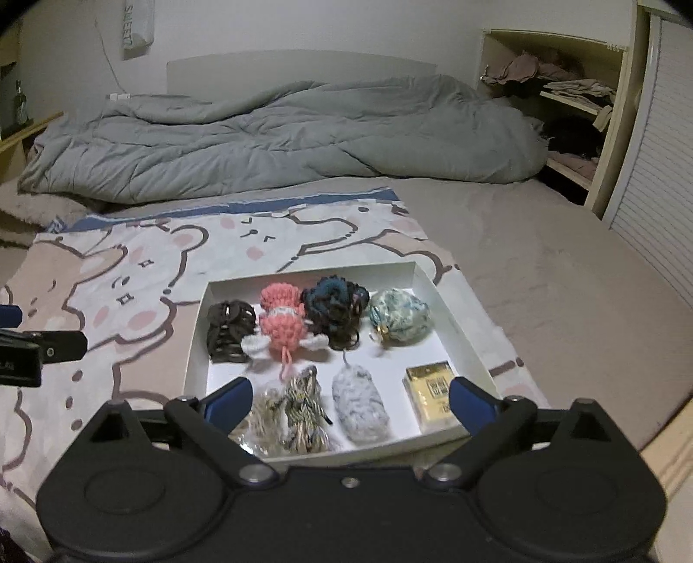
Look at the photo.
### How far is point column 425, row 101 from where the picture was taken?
1049 millimetres

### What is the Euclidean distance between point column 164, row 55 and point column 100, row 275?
1058 millimetres

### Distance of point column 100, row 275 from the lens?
494 millimetres

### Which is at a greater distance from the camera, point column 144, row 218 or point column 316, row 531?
point column 144, row 218

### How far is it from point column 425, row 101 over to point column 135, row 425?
1313 millimetres

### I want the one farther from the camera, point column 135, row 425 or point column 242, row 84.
point column 242, row 84

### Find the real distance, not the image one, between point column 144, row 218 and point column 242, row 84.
772 millimetres

